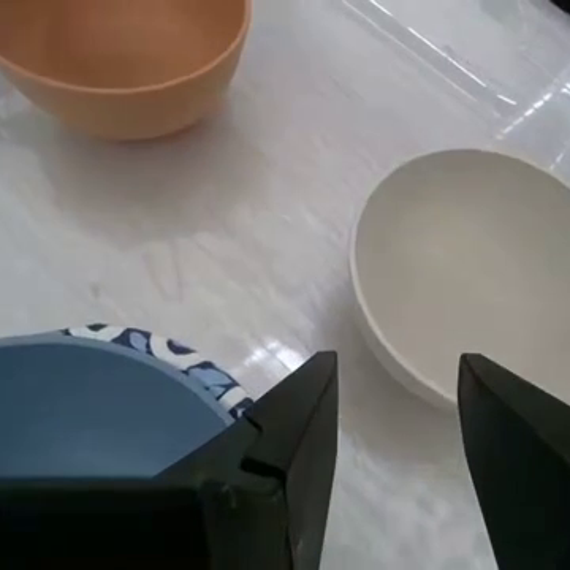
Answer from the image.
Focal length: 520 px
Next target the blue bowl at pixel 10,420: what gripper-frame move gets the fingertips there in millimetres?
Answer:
148 millimeters left, then 70 millimeters down, then 82 millimeters forward
